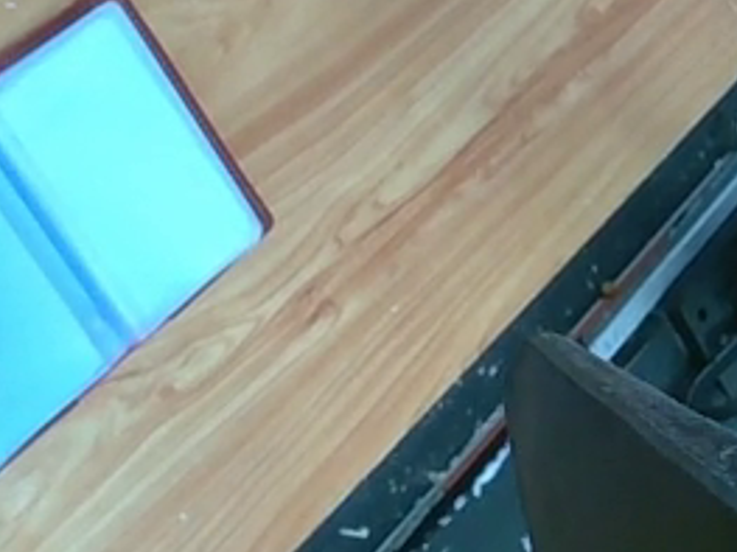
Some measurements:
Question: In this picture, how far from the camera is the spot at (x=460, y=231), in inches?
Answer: 19.6 inches

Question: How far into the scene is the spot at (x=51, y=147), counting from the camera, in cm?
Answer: 37.6 centimetres

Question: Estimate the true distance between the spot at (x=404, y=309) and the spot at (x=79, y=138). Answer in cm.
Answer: 15.1 centimetres

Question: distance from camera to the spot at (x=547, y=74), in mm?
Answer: 540 millimetres

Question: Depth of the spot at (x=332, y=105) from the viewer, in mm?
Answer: 464 millimetres

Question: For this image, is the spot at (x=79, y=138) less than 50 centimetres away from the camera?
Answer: yes

